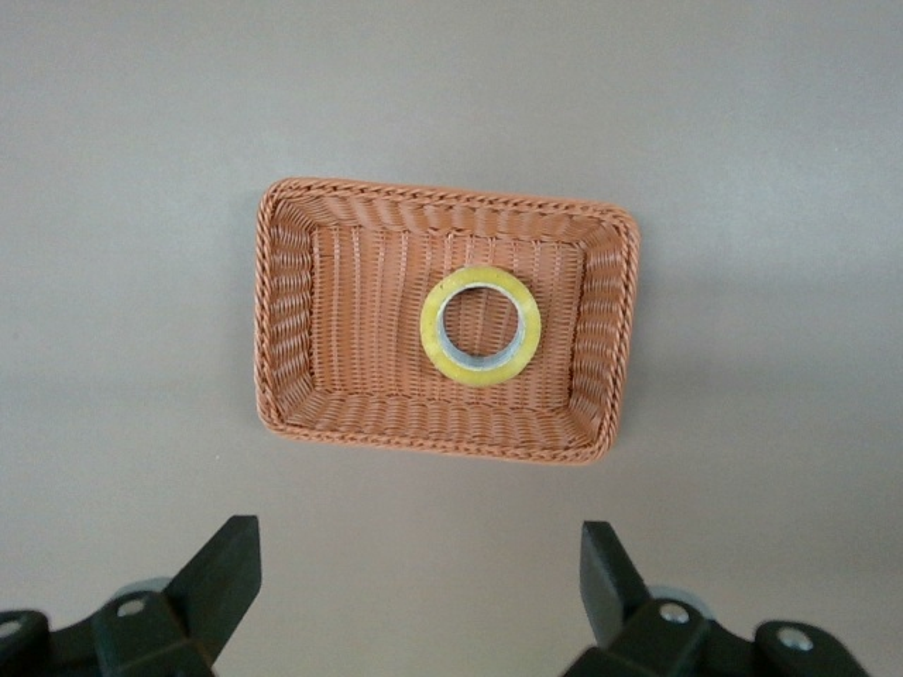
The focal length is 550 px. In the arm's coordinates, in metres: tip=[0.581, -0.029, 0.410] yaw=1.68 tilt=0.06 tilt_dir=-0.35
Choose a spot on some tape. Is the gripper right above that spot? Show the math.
Tape: at (471, 370)
Where the gripper would land: (455, 355)
Gap right in the picture ≈ 0.016 m
Gap up in the picture ≈ -0.013 m
Picture right, in the arm's axes = (cos(yaw), sin(yaw)) = (cos(1.68), sin(1.68)) = (-0.109, 0.994)
Picture up, in the arm's axes = (-sin(yaw), cos(yaw)) = (-0.994, -0.109)
Move = gap right × picture right + gap up × picture up = 0.016 × (-0.109, 0.994) + (-0.013) × (-0.994, -0.109) = (0.011, 0.017) m
Goal = tip + move = (0.581, -0.029) + (0.011, 0.017) = (0.592, -0.012) m
Distance to move = √(0.011² + 0.017²) = 0.02025 m
Lined up (within 0.02 m)? 0.02025 ≥ 0.02, so no
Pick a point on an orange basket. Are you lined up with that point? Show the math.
Orange basket: at (353, 254)
Where the gripper would land: (455, 355)
Gap right in the picture ≈ -0.102 m
Gap up in the picture ≈ 0.099 m
Picture right, in the arm's axes = (cos(yaw), sin(yaw)) = (cos(1.68), sin(1.68)) = (-0.109, 0.994)
Picture up, in the arm's axes = (-sin(yaw), cos(yaw)) = (-0.994, -0.109)
Move = gap right × picture right + gap up × picture up = -0.102 × (-0.109, 0.994) + 0.099 × (-0.994, -0.109) = (-0.087, -0.112) m
Goal = tip + move = (0.581, -0.029) + (-0.087, -0.112) = (0.494, -0.141) m
Distance to move = √((-0.087)² + (-0.112)²) = 0.142 m
Lined up (within 0.02 m)? 0.142 ≥ 0.02, so no
